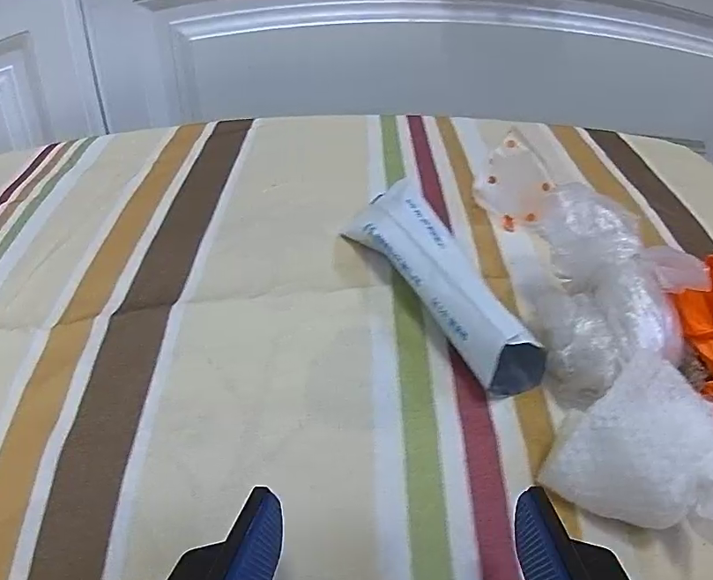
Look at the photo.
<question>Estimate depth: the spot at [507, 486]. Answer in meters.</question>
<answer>About 0.159 meters.</answer>
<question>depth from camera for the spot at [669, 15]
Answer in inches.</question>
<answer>About 18.0 inches.</answer>
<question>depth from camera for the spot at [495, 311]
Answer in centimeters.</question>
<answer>About 18.1 centimeters.</answer>
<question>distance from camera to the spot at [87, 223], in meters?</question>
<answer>About 0.298 meters.</answer>
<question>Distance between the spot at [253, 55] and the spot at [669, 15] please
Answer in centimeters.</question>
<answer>About 42.6 centimeters.</answer>
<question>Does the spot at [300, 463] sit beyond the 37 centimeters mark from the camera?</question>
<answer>No.</answer>
